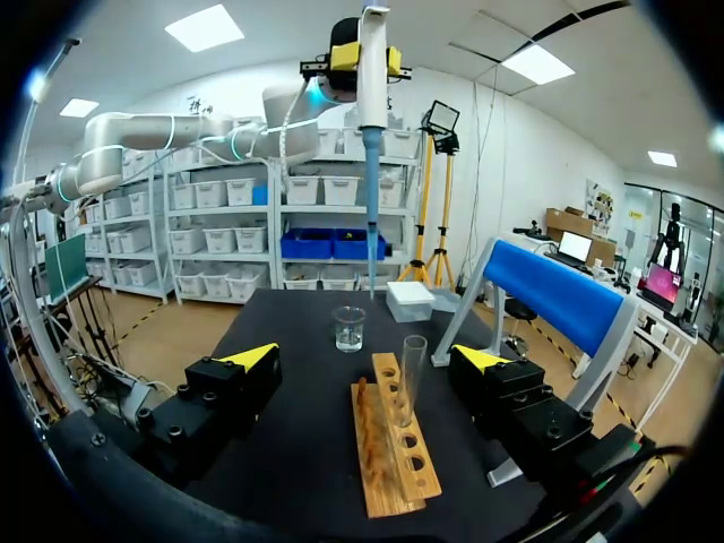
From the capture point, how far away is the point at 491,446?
0.800 ft

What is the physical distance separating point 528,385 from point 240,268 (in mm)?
2449

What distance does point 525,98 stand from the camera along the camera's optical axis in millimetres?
2004

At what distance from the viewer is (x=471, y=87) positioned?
203.3cm

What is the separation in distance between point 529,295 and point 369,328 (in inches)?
15.74

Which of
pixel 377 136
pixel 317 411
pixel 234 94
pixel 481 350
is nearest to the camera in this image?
pixel 377 136

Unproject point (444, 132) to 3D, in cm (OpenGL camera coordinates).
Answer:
(60.6, 104.4, -160.4)

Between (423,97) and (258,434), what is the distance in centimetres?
283.8

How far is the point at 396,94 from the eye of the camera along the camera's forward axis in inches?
79.87

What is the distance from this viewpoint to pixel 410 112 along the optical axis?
6.913 feet

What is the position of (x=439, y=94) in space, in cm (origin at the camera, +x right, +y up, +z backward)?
(80.0, 188.8, -205.3)

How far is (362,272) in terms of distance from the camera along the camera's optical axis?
2.362 metres

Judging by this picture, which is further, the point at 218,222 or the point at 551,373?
the point at 218,222

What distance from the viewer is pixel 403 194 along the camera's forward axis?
7.226 feet

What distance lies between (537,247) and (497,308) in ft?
6.081

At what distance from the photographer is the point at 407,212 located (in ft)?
6.250

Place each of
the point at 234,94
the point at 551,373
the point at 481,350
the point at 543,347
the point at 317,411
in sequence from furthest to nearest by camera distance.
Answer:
the point at 234,94 > the point at 543,347 > the point at 551,373 > the point at 481,350 > the point at 317,411

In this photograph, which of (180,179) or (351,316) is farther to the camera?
(180,179)

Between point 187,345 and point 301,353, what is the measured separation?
161.9 centimetres

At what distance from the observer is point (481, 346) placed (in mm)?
501

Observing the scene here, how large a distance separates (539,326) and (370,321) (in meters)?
2.226

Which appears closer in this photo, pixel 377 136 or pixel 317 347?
pixel 377 136

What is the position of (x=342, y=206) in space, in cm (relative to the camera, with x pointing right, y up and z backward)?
(-19.5, 46.5, -183.8)
